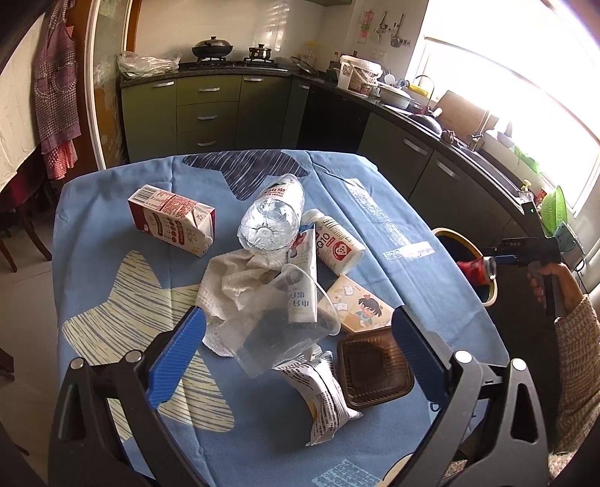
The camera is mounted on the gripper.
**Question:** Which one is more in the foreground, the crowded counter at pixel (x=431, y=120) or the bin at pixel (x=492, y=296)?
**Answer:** the bin

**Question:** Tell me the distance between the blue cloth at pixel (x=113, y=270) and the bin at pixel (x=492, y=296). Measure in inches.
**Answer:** 27 inches

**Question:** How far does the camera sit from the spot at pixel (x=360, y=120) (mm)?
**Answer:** 1033 millimeters

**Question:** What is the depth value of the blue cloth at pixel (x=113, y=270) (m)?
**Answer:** 0.21 meters

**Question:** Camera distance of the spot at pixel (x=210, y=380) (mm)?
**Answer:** 168 millimeters

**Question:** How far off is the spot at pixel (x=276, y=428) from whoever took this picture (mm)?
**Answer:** 150 millimeters

